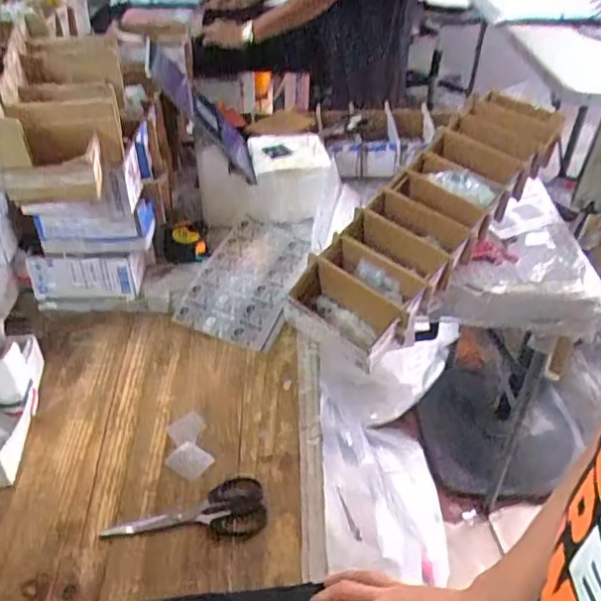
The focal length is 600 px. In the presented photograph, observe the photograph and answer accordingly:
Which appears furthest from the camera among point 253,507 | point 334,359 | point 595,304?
point 334,359

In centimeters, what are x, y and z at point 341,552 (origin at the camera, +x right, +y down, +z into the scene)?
(8.5, 52.3, 124.6)

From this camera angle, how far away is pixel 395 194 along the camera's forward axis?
98.0 cm

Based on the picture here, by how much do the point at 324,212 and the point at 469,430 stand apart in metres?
0.90

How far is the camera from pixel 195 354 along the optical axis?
35.16 inches

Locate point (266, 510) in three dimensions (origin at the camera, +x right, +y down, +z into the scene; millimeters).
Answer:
(-40, 242, 695)

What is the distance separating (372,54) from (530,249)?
71.8cm

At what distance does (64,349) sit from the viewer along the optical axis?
0.87 m

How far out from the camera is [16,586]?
0.63 meters

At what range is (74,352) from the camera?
875mm

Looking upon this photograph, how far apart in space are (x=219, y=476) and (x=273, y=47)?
1054 millimetres

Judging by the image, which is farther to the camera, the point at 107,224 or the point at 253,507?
the point at 107,224

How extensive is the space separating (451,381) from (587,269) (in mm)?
807

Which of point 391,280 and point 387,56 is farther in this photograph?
point 387,56

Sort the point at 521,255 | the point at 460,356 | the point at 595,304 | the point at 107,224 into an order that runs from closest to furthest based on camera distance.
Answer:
1. the point at 107,224
2. the point at 595,304
3. the point at 521,255
4. the point at 460,356

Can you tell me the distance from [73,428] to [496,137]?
2.855 feet

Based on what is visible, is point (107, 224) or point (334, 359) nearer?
point (107, 224)

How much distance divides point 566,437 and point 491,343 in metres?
0.38

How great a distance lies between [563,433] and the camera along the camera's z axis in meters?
1.85

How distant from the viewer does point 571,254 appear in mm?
1071

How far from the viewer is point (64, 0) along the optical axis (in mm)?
1067

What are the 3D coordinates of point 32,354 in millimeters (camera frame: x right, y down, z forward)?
(-367, 74, 824)

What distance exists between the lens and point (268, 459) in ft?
2.48
